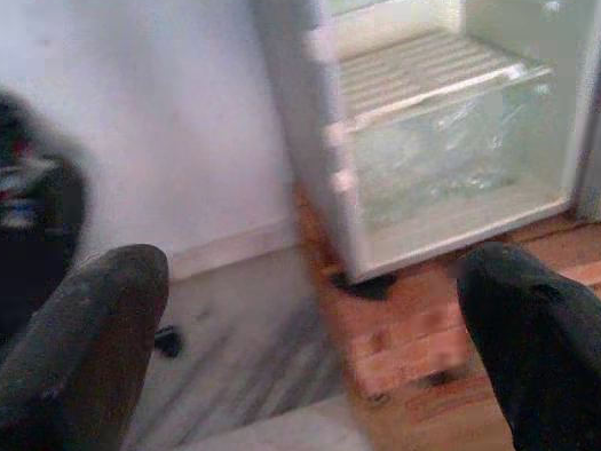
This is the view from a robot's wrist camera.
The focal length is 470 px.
how far away is the spot at pixel (417, 81) from the camera in this shot
Report lengths in inches. Round it. Answer in JSON. Answer: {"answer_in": 31}
How far back from the lens is the spot at pixel (397, 205)? Report lengths in inches. Round it. Answer in JSON. Answer: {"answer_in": 35}
Which is nearest the camera out of the spot at pixel (283, 135) and the spot at pixel (500, 195)? Answer in JSON. Answer: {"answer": "spot at pixel (500, 195)"}
The spot at pixel (37, 111) is how far from the camera? Report lengths in inches. Round it. Answer in JSON. Answer: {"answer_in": 36}
